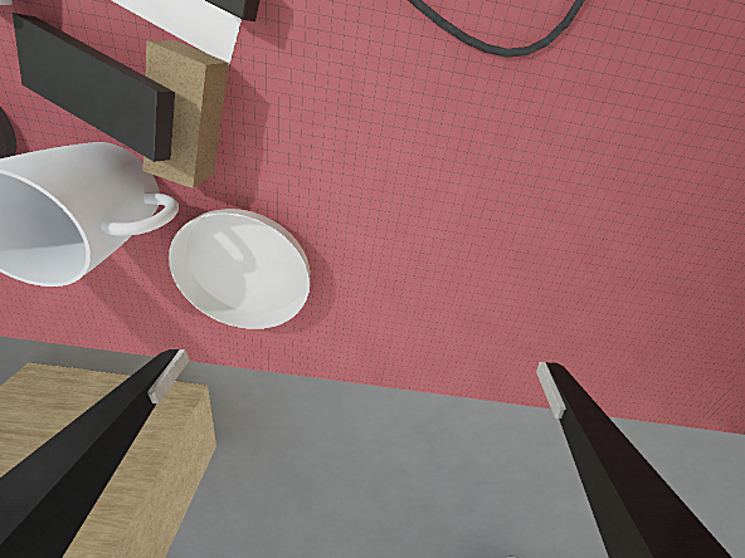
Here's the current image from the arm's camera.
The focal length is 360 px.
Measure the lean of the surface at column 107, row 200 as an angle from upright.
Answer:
3°.
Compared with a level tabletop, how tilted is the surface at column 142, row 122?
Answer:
21°.
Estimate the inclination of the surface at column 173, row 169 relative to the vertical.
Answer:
90°.
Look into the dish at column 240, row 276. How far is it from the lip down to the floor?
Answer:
2.1 centimeters.
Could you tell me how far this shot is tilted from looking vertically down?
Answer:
34°.
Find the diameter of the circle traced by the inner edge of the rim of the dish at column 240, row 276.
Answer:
13.9 centimeters.
